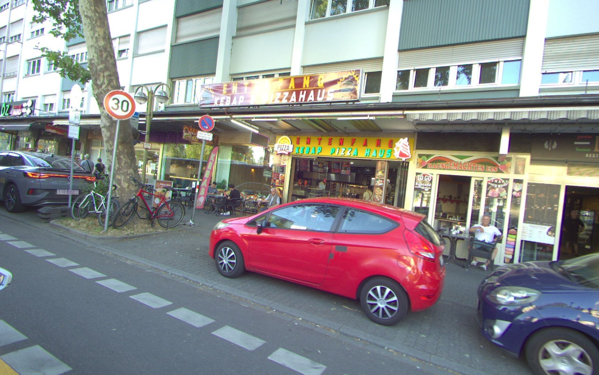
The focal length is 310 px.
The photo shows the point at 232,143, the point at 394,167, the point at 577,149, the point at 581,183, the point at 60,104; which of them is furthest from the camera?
the point at 60,104

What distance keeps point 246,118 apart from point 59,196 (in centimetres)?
552

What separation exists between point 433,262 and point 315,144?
7.61m

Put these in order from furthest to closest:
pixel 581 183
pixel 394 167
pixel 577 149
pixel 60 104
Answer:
pixel 60 104, pixel 394 167, pixel 581 183, pixel 577 149

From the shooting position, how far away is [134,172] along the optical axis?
735 centimetres

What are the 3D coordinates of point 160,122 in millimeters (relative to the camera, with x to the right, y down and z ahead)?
(-5793, -2895, 12721)

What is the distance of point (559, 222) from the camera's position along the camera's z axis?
8.04 meters

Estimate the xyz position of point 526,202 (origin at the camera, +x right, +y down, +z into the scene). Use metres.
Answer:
(5.87, 0.17, 8.00)

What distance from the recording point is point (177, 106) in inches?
558

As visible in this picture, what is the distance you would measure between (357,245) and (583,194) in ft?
57.7

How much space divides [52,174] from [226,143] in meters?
6.17

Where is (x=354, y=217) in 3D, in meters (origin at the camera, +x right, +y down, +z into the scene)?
(0.83, 0.32, 4.76)

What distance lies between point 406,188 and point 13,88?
31.3 meters

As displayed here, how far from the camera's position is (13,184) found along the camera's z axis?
8179 mm

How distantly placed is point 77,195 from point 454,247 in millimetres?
10172

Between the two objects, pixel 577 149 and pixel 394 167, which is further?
pixel 394 167

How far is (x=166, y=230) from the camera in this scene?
25.3ft

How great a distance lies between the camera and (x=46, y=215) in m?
7.42

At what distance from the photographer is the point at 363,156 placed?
32.6ft

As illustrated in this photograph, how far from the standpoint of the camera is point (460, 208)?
43.8 feet

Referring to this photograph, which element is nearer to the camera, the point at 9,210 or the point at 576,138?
the point at 576,138

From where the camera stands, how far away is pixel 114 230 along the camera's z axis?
6905 millimetres
